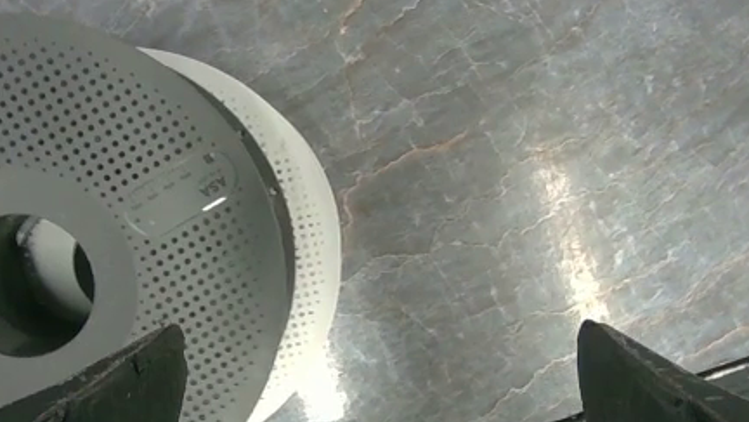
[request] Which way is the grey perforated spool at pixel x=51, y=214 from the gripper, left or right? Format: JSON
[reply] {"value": "left"}
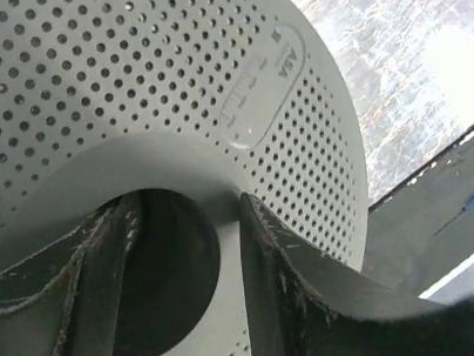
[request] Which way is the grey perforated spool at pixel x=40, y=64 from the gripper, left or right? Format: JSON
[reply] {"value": "left"}
